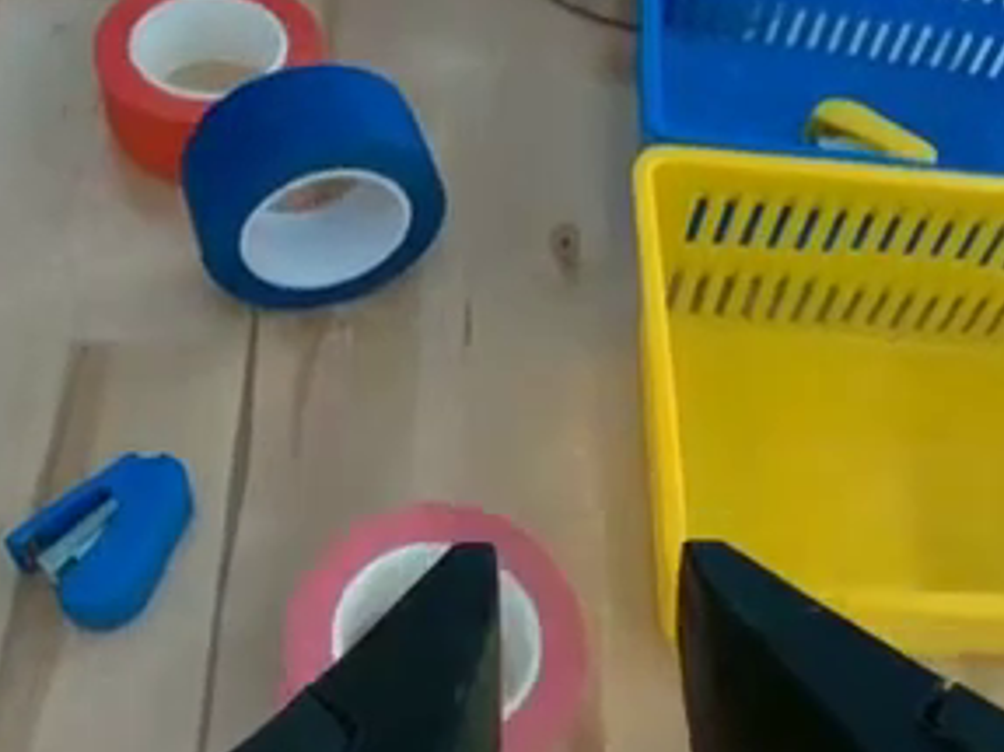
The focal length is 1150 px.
Operator: Suppose the picture is shown in a mirror. Does the yellow tray at 981,417 then appear on the left?
Robot: yes
Operator: If this photo were printed on thin paper and viewed through the back against a light, would the pink tape roll at 390,550 appear to the right or left of the red roll at 218,19?
Robot: left
Operator: If the picture were flipped upside down, would the red roll at 218,19 be above the pink tape roll at 390,550?
Robot: no
